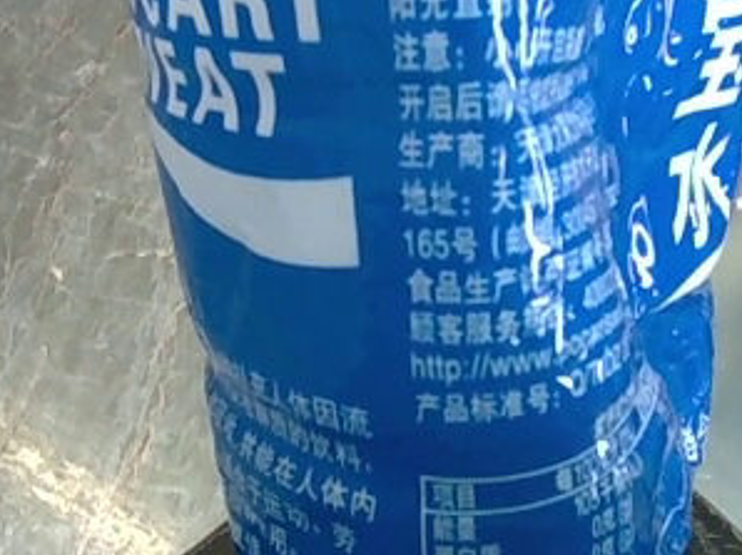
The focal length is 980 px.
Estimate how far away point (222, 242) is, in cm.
7.0
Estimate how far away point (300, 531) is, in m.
0.08
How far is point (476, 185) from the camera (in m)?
0.06
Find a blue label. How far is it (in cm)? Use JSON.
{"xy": [449, 51], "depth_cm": 5.9}
